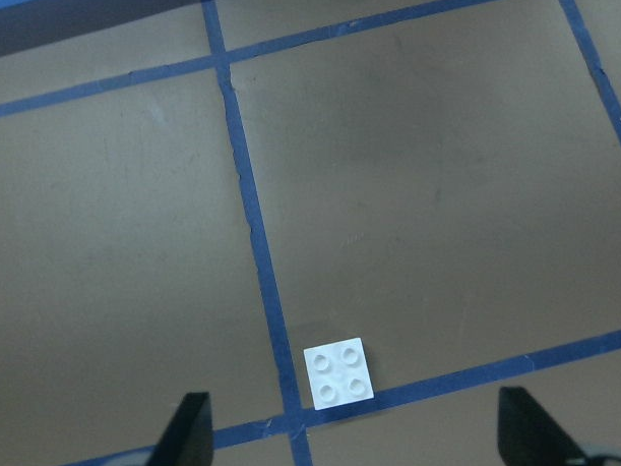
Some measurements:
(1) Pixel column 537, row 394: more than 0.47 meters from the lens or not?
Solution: No
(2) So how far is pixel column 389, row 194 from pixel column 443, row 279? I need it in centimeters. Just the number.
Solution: 6.1
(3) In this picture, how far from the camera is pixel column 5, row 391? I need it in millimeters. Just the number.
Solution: 282
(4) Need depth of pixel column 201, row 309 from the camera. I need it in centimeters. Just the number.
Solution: 28.6
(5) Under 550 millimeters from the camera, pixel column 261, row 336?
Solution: Yes
